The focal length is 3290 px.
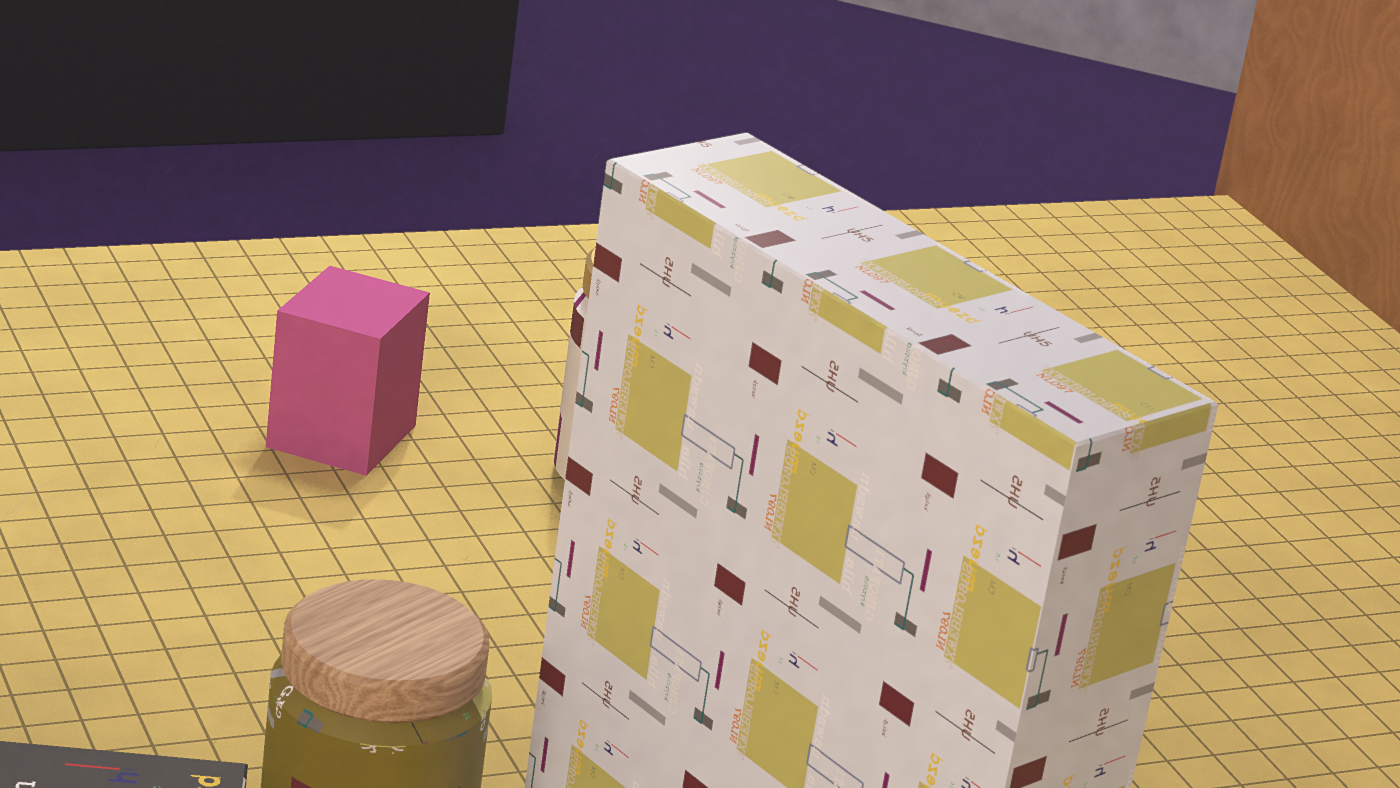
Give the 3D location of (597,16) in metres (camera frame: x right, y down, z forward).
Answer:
(-0.137, -0.506, 4.416)

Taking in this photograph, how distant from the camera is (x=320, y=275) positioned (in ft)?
4.445

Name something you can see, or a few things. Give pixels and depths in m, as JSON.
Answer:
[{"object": "block", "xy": [346, 369], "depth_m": 1.321}]

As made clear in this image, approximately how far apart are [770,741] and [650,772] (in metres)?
0.061

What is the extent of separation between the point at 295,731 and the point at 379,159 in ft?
9.658

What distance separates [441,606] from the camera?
100.6cm

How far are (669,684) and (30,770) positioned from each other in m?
0.210

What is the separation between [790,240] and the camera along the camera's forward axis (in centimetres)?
90.6

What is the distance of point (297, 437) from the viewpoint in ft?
4.399

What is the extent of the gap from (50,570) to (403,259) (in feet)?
1.095

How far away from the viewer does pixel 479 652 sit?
98.6 cm

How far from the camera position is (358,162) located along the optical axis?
387.0cm

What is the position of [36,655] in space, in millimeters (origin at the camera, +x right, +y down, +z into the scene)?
(-239, 94, 1185)

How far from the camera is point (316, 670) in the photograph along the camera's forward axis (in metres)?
0.968

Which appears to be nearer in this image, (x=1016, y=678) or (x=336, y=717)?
(x=1016, y=678)

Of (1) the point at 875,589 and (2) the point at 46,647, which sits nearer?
(1) the point at 875,589

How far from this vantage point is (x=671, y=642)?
0.962 metres

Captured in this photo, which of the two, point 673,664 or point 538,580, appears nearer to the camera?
point 673,664
